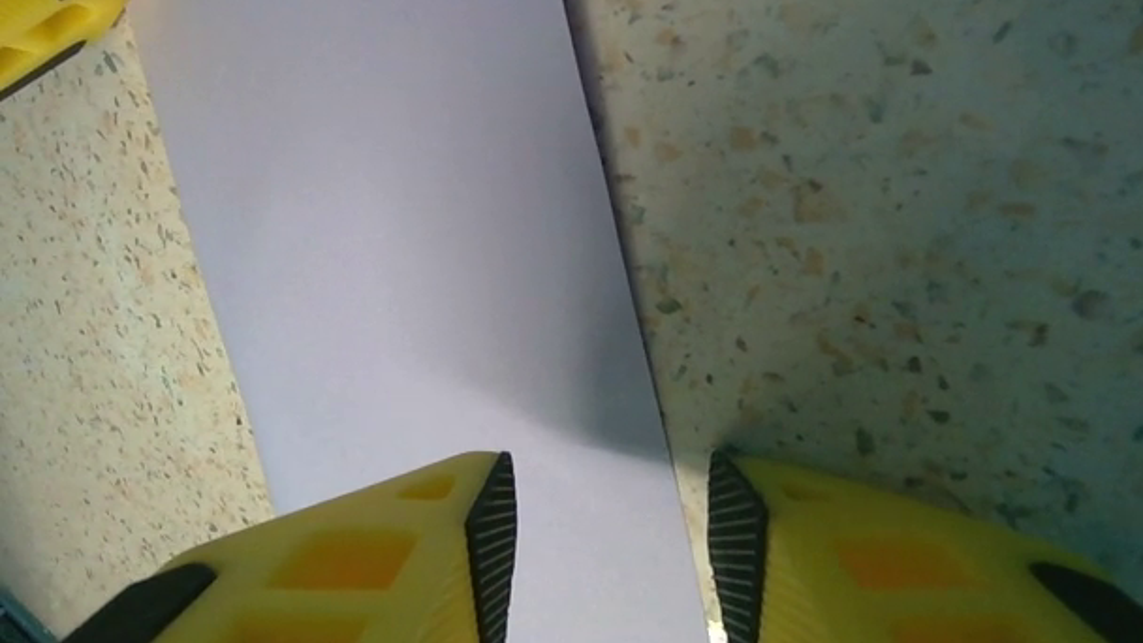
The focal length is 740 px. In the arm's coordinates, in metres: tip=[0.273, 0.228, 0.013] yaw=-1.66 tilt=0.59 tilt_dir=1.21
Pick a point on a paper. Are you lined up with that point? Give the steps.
Paper: at (358, 47)
Going straight down, the gripper lands at: (643, 459)
Error right in the image: about -0.047 m
Error up in the image: about 0.053 m
Image right, in the arm's axes = (cos(yaw), sin(yaw)) = (cos(-1.66), sin(-1.66)) = (-0.089, -0.996)
Image up, in the arm's axes = (-sin(yaw), cos(yaw)) = (0.996, -0.089)
Move = error right * image right + error up * image up = -0.047 * (-0.089, -0.996) + 0.053 * (0.996, -0.089) = (0.057, 0.042) m
Target = tip + move = (0.273, 0.228) + (0.057, 0.042) = (0.330, 0.270) m
Distance to move = sqrt(0.057^2 + 0.042^2) = 0.071 m
Lined up (within 0.02 m)? 0.071 >= 0.02, so no
